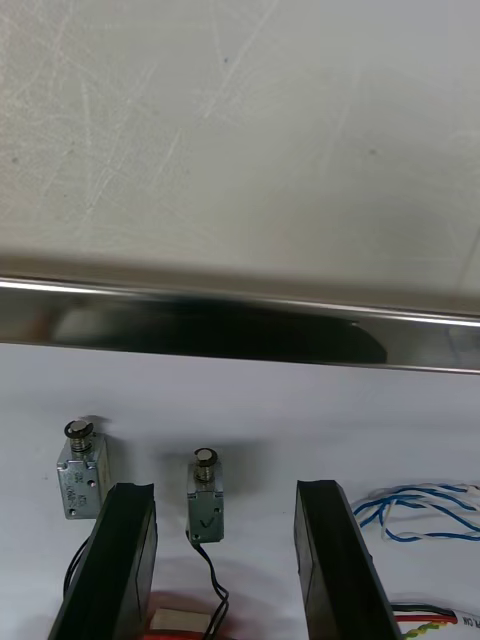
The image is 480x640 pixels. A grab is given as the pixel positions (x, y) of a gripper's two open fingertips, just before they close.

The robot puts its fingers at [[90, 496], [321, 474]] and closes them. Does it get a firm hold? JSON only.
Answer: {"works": false, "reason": "blocked"}

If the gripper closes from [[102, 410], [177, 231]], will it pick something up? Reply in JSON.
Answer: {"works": false, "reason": "misses"}

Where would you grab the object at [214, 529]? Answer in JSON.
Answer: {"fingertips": [[151, 488], [260, 482]]}

